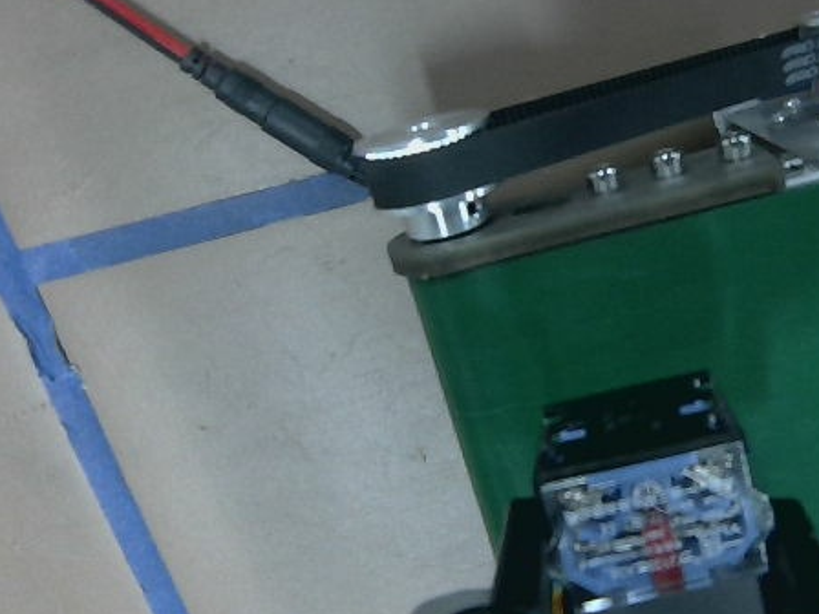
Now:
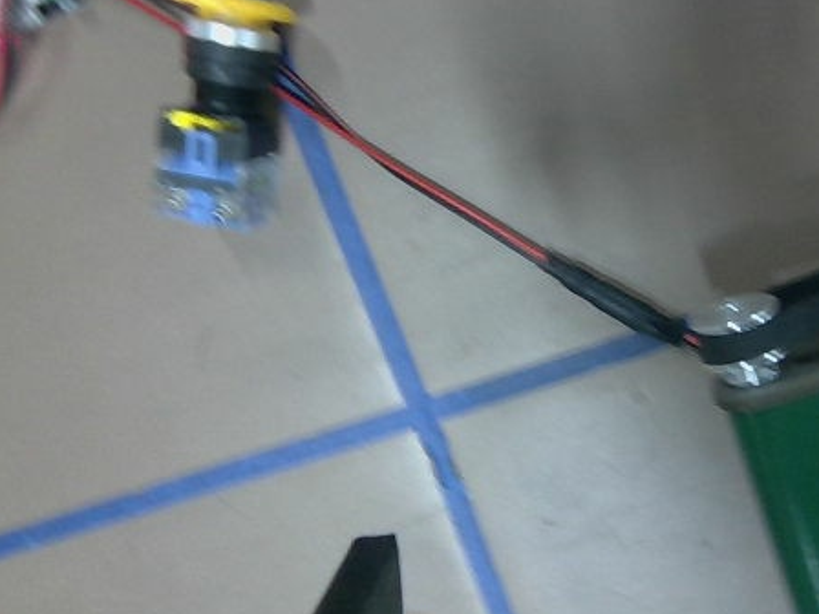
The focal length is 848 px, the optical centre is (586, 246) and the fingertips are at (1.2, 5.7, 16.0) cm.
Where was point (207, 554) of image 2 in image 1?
out of view
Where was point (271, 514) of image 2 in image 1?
out of view
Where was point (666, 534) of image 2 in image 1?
[368, 443]
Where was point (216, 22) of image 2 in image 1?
out of view
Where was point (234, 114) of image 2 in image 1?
out of view
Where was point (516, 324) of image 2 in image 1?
[154, 152]
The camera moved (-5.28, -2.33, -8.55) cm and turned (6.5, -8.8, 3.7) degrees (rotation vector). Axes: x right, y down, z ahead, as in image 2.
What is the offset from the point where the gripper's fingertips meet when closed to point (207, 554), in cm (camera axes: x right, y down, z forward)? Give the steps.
Match in image 1: out of view, so can't triangulate
Depth ≈ 34.0 cm
Right of the camera = (x - centre x) × depth / focal length = (207 - 586) × 34.0 / 848 = -15.2 cm
Down from the camera = (y - centre y) × depth / focal length = (554 - 246) × 34.0 / 848 = 12.3 cm
From the fingertips = (right, down, depth) - fingertips = (-15.2, 12.3, 34.0) - (1.2, 5.7, 16.0) = (-16.4, 6.6, 18.0) cm
Between the fingers? no
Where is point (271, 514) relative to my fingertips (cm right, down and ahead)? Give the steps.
Match in image 1: out of view, so can't triangulate
Depth ≈ 33.7 cm
Right of the camera = (x - centre x) × depth / focal length = (271 - 586) × 33.7 / 848 = -12.5 cm
Down from the camera = (y - centre y) × depth / focal length = (514 - 246) × 33.7 / 848 = 10.7 cm
From the fingertips = (right, down, depth) - fingertips = (-12.5, 10.7, 33.7) - (1.2, 5.7, 16.0) = (-13.7, 5.0, 17.7) cm
Between the fingers? no
